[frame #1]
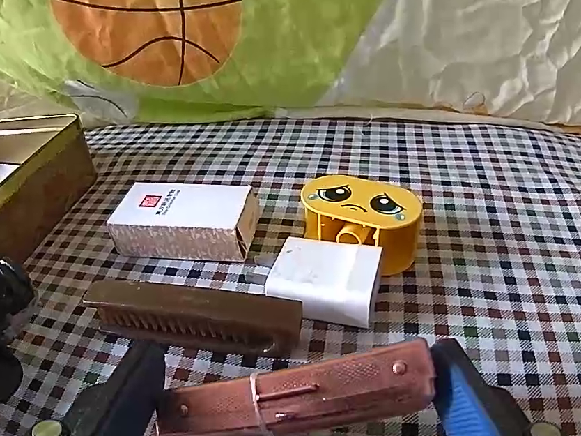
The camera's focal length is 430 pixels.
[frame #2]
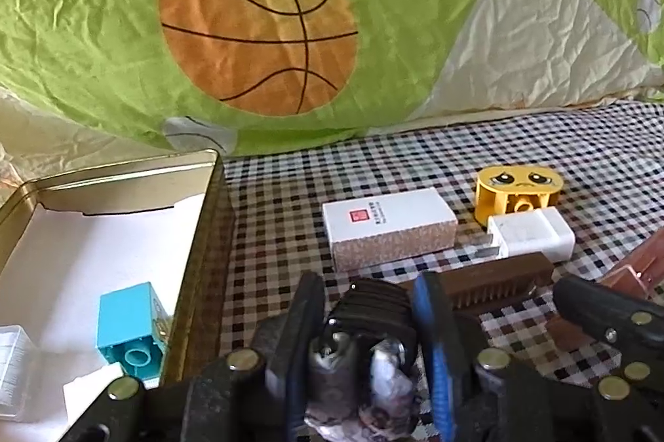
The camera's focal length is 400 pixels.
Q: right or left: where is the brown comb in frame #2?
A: Right
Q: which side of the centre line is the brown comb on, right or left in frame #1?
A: Left
